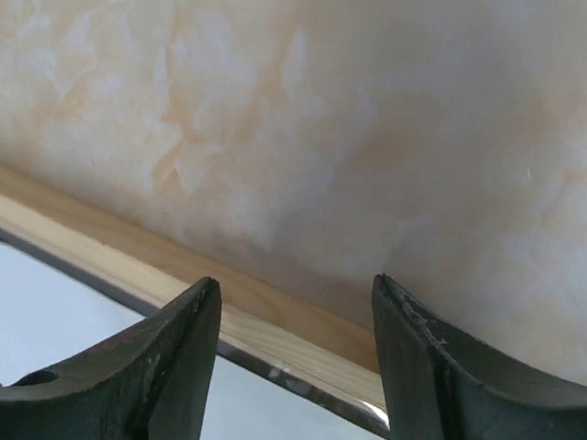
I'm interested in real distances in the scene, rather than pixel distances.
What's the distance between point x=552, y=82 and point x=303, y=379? approx. 11.5 cm
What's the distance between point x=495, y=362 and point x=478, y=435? approx. 2.4 cm
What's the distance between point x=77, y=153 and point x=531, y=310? approx. 17.3 cm
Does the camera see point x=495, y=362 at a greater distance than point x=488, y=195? no
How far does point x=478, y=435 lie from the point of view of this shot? approx. 6.1 cm
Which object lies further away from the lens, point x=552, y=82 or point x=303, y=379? point x=303, y=379
